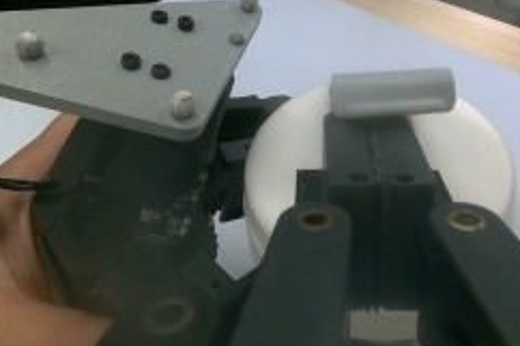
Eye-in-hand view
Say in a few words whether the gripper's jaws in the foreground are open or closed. Closed, or nearly so
Give me the longest visible dimension of the item seen at [392, 91]. 1.1 inches
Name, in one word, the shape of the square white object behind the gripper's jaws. Round
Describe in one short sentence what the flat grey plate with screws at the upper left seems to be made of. It seems to be made of metal or grey plastic.
In this picture, how far from the camera is the item seen at [392, 91]? 3.9 inches
